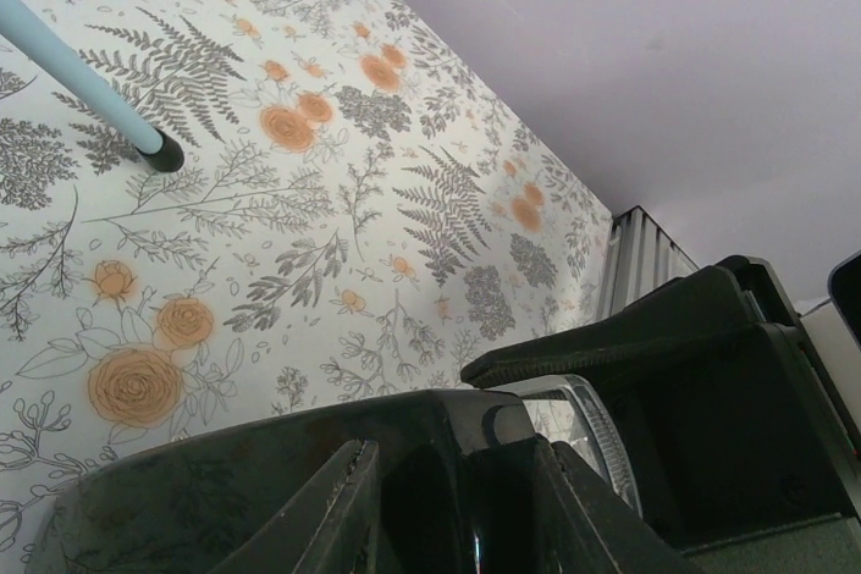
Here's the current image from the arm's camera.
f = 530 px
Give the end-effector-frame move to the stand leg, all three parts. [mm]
155 millimetres left, then 64 millimetres up, then 142 millimetres forward
